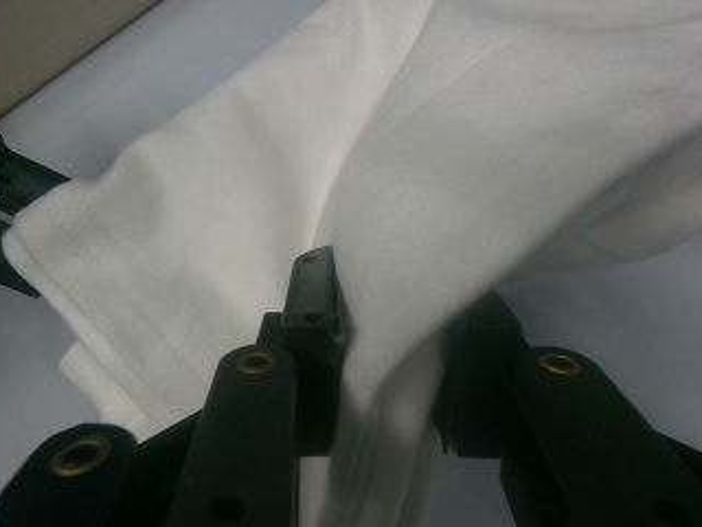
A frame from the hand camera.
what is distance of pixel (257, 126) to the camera approximately 9.9cm
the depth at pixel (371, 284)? approximately 8.1cm
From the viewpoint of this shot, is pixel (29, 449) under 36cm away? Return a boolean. true
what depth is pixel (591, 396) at approximately 6.4cm
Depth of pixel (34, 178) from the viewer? approximately 13.0cm
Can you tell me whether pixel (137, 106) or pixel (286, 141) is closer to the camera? pixel (286, 141)
